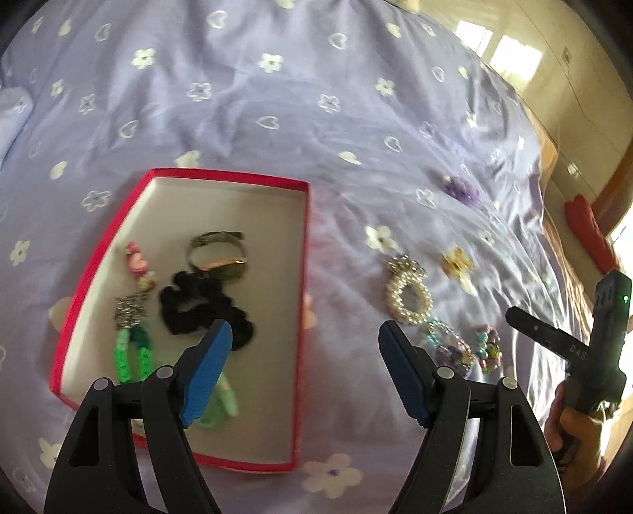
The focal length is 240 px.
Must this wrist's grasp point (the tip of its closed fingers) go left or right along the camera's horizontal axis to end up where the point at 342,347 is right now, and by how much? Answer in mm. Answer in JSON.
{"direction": "right", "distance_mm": 33}

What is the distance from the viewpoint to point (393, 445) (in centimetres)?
14.8

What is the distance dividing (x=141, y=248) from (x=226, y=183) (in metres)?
0.129

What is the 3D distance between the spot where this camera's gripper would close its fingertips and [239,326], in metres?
0.076

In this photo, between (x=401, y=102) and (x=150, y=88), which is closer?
(x=150, y=88)

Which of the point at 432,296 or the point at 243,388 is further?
the point at 432,296

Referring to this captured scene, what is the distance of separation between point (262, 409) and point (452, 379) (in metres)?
0.145

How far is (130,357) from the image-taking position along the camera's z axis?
0.152 m

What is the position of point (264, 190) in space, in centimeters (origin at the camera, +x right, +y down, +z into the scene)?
(-5.0, -8.5, 28.6)

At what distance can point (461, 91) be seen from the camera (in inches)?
15.75

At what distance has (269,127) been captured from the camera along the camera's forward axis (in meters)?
0.345

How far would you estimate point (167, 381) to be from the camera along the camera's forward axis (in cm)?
6.4

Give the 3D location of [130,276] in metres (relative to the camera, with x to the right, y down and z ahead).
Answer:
(-0.173, 0.016, 0.198)

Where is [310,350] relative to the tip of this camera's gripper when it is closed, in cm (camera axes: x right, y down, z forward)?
(0.5, 4.0, 6.4)

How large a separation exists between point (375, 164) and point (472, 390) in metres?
0.372

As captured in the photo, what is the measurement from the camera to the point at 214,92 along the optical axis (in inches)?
13.21

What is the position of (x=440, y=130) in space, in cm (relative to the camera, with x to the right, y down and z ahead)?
(31.7, -30.5, 45.1)

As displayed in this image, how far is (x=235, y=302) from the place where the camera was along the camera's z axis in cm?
20.8

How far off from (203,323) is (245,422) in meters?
0.085

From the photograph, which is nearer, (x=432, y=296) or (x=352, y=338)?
(x=352, y=338)

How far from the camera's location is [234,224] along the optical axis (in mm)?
257

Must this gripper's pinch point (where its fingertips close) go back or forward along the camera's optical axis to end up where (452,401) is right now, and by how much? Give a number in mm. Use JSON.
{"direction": "back", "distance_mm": 76}

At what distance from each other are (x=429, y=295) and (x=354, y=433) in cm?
16.6

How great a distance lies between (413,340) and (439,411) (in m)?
0.184

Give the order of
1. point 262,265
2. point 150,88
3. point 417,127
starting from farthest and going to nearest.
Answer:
point 417,127
point 150,88
point 262,265

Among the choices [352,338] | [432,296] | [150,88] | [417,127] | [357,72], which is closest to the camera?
[352,338]

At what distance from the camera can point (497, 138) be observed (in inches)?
17.79
